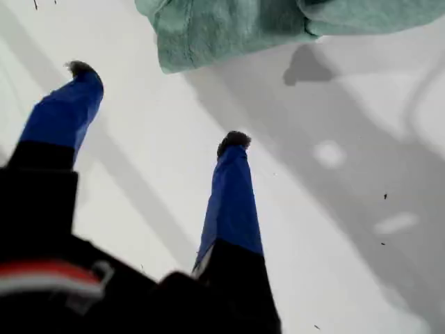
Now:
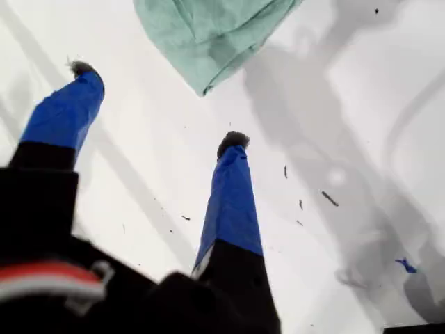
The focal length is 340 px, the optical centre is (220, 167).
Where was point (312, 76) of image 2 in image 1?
out of view
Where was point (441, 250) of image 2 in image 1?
out of view
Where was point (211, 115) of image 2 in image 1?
[295, 195]
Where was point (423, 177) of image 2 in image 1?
out of view
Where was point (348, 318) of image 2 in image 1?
out of view
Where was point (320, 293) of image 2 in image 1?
out of view
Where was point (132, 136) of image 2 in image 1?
[152, 185]
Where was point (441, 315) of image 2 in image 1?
out of view
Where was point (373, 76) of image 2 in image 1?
out of view
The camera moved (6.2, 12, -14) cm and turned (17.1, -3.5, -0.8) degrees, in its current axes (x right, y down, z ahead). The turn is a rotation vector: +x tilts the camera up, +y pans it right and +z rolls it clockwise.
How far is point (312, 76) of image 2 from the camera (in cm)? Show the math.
In image 1: out of view, so can't triangulate
Depth ~ 25.8 cm
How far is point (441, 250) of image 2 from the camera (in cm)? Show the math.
In image 1: out of view, so can't triangulate
Depth ~ 23.9 cm
